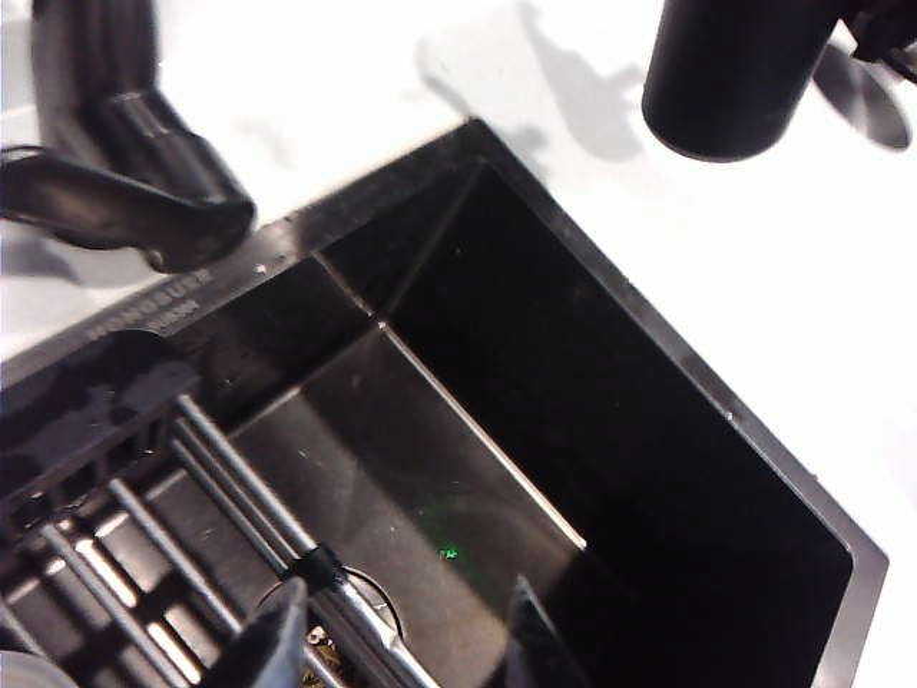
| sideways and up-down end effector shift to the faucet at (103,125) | 5 in to the left; 1 in up |
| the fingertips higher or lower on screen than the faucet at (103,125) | lower |
